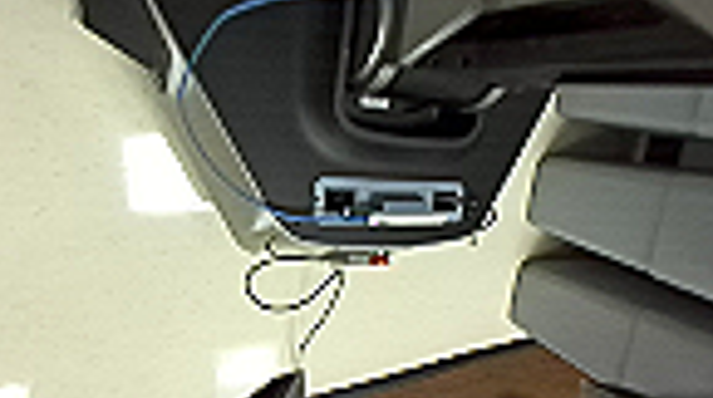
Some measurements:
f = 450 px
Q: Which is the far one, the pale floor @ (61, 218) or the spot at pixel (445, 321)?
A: the spot at pixel (445, 321)
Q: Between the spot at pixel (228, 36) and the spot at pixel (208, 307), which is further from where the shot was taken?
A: the spot at pixel (208, 307)
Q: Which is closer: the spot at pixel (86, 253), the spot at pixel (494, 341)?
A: the spot at pixel (86, 253)
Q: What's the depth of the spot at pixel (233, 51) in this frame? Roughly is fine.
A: 0.44 m
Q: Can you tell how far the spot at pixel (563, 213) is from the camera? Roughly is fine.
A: 1.14 m
